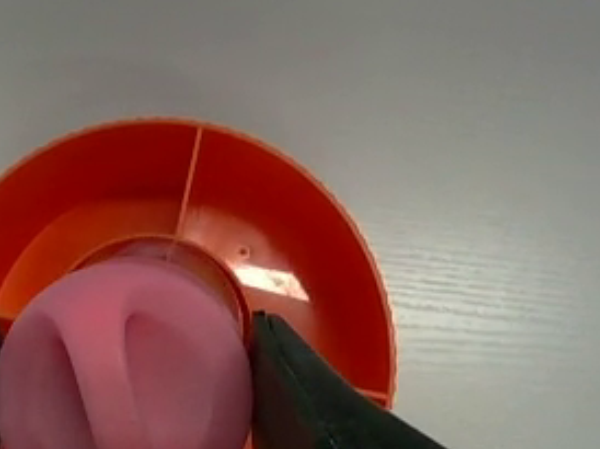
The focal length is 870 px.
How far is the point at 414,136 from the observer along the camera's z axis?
0.39 m

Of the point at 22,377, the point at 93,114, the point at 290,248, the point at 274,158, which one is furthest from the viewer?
the point at 93,114

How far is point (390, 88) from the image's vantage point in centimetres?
39.1

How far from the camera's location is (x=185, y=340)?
13.7cm

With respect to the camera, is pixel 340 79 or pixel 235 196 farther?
pixel 340 79

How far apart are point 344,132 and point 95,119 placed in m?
0.11

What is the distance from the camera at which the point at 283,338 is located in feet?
0.44

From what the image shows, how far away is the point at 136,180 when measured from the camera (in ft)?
0.98

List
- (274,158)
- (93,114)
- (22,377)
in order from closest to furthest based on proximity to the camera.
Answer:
(22,377) < (274,158) < (93,114)

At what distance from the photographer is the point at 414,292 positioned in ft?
1.22

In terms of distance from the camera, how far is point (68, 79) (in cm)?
37.7

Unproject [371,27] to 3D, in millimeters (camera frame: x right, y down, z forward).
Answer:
(31, -88, 397)

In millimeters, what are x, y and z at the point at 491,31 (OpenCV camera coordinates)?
(83, -86, 402)

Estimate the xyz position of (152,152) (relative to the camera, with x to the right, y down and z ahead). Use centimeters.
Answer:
(-5.0, -2.4, 28.9)

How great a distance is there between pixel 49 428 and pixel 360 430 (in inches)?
2.30

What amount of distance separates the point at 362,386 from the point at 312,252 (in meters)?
0.05

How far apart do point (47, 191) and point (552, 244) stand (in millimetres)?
213

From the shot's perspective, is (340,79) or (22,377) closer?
(22,377)

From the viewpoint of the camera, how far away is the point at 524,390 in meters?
0.37

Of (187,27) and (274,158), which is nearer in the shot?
(274,158)

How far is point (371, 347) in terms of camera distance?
10.93 inches

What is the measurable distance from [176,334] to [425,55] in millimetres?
285

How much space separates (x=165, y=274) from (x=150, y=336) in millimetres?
12
